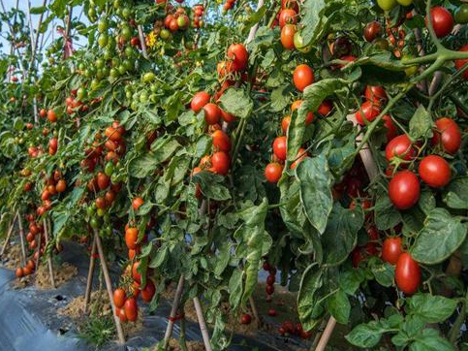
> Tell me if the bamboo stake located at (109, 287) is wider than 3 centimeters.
no
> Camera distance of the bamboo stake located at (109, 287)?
0.964 meters
